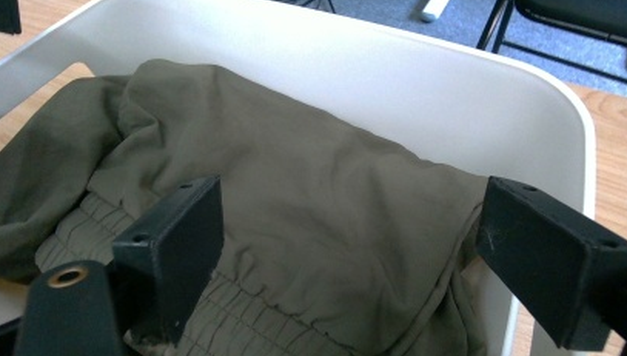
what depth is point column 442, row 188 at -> Roughly 16.8 centimeters from the viewpoint.
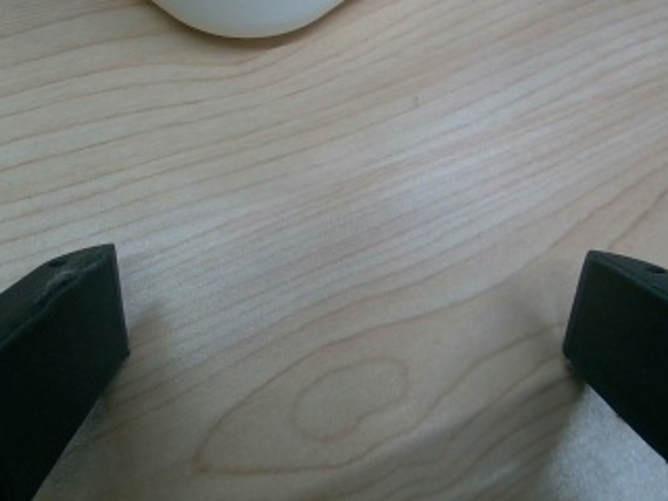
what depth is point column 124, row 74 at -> Roughly 12.5 centimeters from the viewpoint.
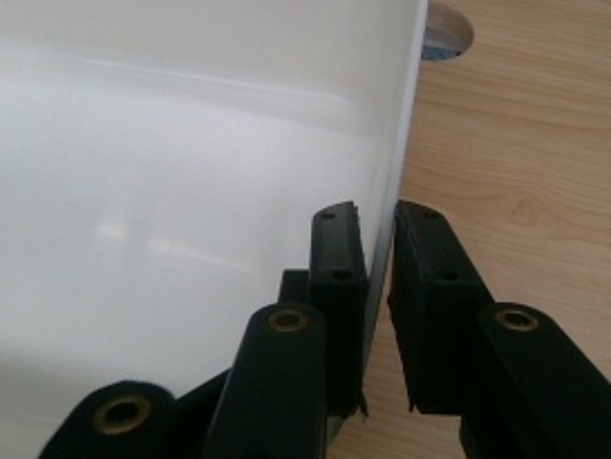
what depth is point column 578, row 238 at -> Roughly 20.3 centimeters from the viewpoint.
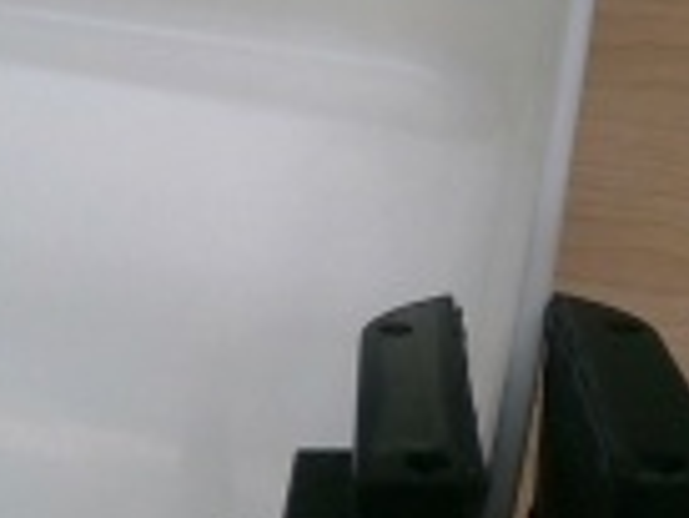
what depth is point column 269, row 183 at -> Roughly 23.2 centimeters from the viewpoint.
